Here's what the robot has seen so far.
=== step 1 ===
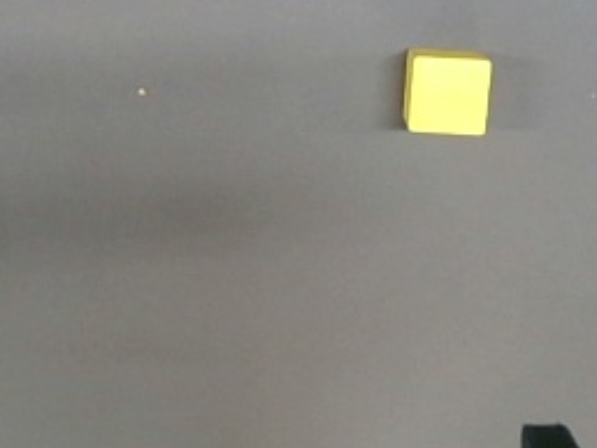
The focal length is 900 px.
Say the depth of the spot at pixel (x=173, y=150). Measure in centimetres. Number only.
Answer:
63.3
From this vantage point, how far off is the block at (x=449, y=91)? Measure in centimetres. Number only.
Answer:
56.6
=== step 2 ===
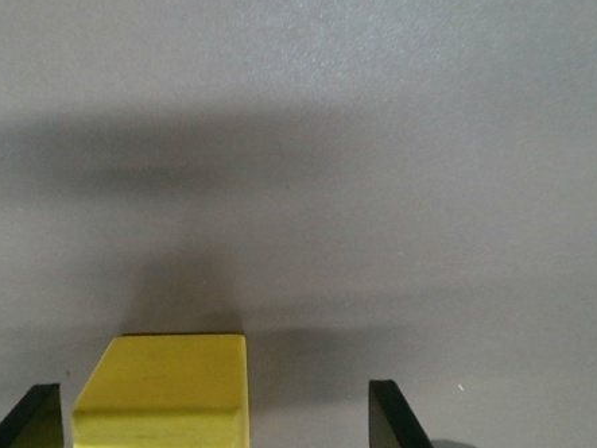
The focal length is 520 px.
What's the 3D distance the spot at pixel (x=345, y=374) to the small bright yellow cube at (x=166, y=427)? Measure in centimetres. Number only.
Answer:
7.6
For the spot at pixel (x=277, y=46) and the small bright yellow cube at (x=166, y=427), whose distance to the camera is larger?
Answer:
spot at pixel (x=277, y=46)
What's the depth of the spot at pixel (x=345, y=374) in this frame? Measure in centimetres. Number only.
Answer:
19.8
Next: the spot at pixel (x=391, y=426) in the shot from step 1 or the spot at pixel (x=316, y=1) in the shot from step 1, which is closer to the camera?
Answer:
spot at pixel (x=316, y=1) in the shot from step 1
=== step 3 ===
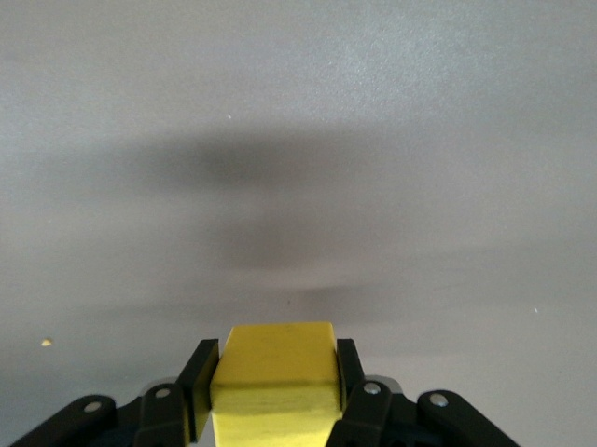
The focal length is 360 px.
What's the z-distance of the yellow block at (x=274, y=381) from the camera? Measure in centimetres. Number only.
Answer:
12.6
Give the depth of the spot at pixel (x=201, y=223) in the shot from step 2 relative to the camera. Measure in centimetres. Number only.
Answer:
18.0
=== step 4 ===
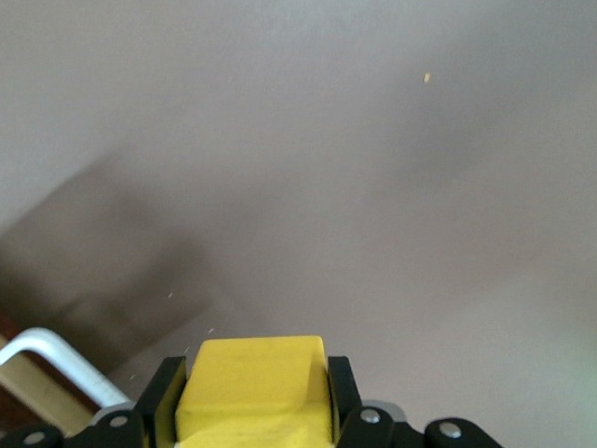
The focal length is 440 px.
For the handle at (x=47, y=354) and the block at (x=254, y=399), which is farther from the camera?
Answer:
handle
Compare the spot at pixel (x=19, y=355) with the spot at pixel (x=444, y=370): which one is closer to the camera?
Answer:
spot at pixel (x=19, y=355)
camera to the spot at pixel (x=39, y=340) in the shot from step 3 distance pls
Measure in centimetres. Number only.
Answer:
23.8
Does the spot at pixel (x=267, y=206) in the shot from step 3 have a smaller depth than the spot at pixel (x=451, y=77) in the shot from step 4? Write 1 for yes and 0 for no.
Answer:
1
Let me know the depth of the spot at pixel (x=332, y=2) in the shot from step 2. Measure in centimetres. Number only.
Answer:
16.5
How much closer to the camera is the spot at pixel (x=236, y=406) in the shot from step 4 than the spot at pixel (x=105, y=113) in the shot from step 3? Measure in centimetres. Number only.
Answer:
6.4
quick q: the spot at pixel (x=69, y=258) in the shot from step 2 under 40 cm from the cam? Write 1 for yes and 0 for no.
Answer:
1
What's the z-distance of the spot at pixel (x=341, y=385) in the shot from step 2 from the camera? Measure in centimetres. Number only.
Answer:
19.9
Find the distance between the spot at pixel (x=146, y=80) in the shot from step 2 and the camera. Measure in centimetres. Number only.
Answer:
16.6
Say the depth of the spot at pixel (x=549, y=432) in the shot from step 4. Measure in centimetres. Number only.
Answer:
51.9
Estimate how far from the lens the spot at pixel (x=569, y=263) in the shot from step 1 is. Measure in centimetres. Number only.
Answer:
64.4
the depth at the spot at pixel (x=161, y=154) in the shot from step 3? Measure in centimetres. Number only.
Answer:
19.9
